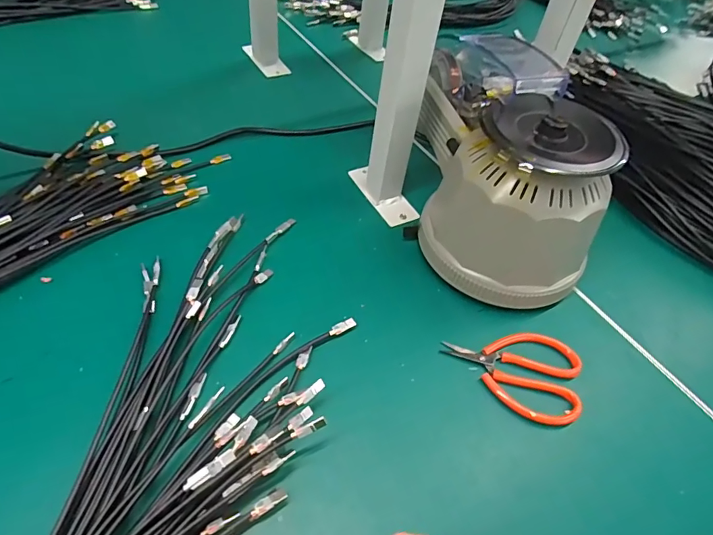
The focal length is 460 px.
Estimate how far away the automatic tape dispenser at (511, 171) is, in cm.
45.3
